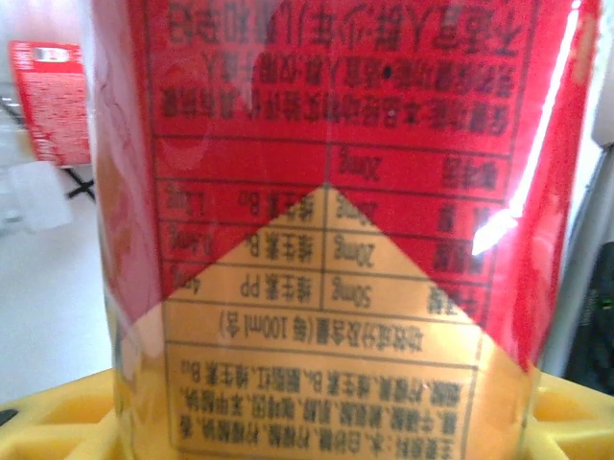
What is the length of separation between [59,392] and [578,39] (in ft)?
0.322

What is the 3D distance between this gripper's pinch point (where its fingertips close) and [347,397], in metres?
0.045

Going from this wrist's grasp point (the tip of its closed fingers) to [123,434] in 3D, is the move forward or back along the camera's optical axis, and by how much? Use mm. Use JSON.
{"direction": "back", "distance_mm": 36}

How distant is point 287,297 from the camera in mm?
51

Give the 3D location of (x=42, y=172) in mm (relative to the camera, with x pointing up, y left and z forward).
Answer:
(34, 148, 212)

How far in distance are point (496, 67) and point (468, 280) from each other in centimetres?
2.7

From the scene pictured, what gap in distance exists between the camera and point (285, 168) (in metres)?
0.050

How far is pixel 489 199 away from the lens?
48 mm

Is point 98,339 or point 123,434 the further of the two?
point 98,339

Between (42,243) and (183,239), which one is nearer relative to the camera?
(183,239)

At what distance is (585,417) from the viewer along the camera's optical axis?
6.1 centimetres

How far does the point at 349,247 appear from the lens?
0.050 metres

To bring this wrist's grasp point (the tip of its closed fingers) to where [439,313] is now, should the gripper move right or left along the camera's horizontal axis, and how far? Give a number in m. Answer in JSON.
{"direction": "right", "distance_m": 0.016}

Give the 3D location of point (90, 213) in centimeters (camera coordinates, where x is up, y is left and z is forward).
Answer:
(1.1, 12.3, 21.6)

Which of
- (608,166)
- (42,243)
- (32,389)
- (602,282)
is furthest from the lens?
(608,166)

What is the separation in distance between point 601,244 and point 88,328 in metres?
0.470

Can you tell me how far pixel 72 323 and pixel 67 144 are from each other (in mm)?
90

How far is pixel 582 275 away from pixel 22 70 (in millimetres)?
455

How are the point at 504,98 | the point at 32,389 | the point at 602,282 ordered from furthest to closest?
the point at 602,282
the point at 32,389
the point at 504,98

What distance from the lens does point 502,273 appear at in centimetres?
5.0

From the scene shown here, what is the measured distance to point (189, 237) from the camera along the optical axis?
2.06 inches

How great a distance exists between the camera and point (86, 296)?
19.9cm

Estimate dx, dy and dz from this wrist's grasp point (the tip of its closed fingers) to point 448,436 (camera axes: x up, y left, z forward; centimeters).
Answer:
(0.7, -1.8, -4.3)

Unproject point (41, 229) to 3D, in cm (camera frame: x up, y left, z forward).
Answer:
(0.1, 14.1, 20.2)

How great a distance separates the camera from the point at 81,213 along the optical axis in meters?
0.214

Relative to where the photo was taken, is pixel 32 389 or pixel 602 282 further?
pixel 602 282

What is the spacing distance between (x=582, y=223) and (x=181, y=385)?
466 millimetres
